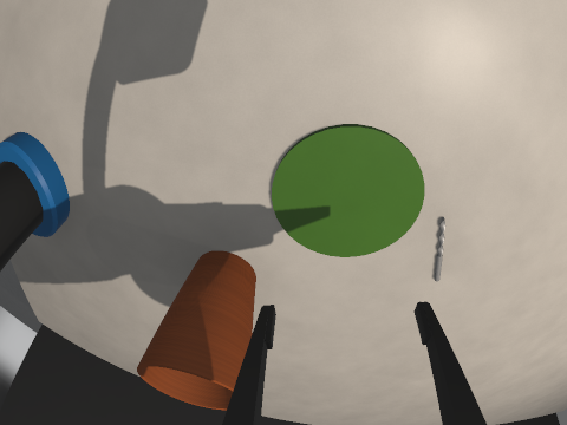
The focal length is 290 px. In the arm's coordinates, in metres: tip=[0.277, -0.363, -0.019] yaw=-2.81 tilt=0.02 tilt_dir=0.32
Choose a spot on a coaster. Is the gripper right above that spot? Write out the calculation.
Coaster: at (347, 190)
Spot straight below the gripper: (340, 199)
Gap right in the image ≈ 0.004 m
Gap up in the image ≈ 0.006 m
Image right, in the arm's axes = (cos(yaw), sin(yaw)) = (cos(-2.81), sin(-2.81)) = (-0.946, -0.326)
Image up, in the arm's axes = (-sin(yaw), cos(yaw)) = (0.326, -0.946)
Move = gap right · image right + gap up · image up = 0.004 · (-0.946, -0.326) + 0.006 · (0.326, -0.946) = (-0.002, -0.007) m
Goal = tip + move = (0.277, -0.363) + (-0.002, -0.007) = (0.275, -0.370) m
Length of the move = √((-0.002)² + (-0.007)²) = 0.007 m
Lined up (within 0.02 m)? 0.007 < 0.02, so yes
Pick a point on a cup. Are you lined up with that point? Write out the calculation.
Cup: at (204, 333)
Spot straight below the gripper: (340, 199)
Gap right in the image ≈ -0.069 m
Gap up in the image ≈ -0.041 m
Image right, in the arm's axes = (cos(yaw), sin(yaw)) = (cos(-2.81), sin(-2.81)) = (-0.946, -0.326)
Image up, in the arm's axes = (-sin(yaw), cos(yaw)) = (0.326, -0.946)
Move = gap right · image right + gap up · image up = -0.069 · (-0.946, -0.326) + (-0.041) · (0.326, -0.946) = (0.052, 0.061) m
Goal = tip + move = (0.277, -0.363) + (0.052, 0.061) = (0.329, -0.302) m
Length of the move = √(0.052² + 0.061²) = 0.080 m
Lined up (within 0.02 m)? 0.080 ≥ 0.02, so no
